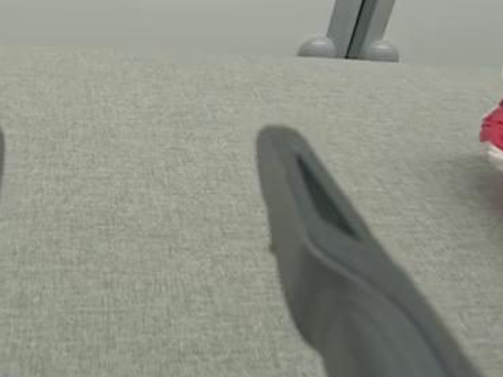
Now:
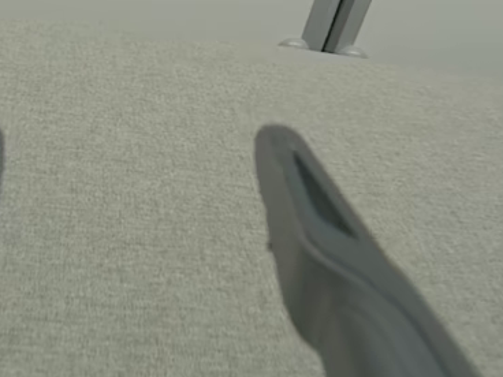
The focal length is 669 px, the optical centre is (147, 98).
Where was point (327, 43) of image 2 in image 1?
[353, 41]
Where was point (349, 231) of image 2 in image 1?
on the gripper
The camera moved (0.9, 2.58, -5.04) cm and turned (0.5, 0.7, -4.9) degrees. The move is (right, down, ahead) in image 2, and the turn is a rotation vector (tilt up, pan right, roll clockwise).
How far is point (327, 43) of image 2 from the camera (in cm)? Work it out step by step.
In image 1: (353, 41)
Lens distortion: small
With the camera's turn undone = (353, 41) rotated by (-0.5, -0.7, 4.9) degrees = (348, 64)
Parallax in x = 348 - 327 = 21 px
Pixels from centre = 348 - 147 = 201 px
Depth = (focal length * move right - pixels from centre * move ahead) / parallax = (669 * 0.9 - 201 * (-5.04)) / 21 = (602.1 - (-1013.04)) / 21 = 1615.14 / 21 = 76.9 cm
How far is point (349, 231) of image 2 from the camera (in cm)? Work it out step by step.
In image 1: it moves with the camera, so can't triangulate
Depth ~ 8.1 cm
